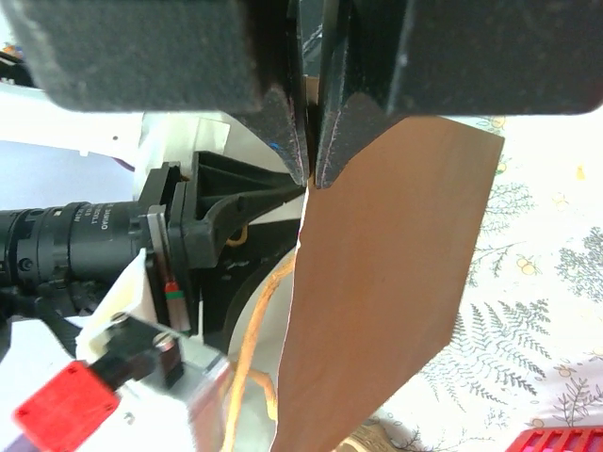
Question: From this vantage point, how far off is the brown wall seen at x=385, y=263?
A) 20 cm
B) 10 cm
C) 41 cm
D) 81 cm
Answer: A

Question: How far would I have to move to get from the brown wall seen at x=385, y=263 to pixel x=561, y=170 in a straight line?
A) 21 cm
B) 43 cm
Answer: A

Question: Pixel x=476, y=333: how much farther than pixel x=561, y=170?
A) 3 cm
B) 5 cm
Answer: B

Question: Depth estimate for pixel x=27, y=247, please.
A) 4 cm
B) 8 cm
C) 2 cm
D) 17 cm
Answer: D

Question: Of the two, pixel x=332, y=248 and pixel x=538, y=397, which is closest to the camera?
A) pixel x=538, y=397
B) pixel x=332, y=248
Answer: B

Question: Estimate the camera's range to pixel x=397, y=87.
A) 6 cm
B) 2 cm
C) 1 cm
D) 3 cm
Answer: D

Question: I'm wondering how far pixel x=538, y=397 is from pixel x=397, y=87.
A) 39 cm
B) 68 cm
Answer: A

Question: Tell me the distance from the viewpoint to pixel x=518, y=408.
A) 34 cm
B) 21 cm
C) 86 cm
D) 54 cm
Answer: A

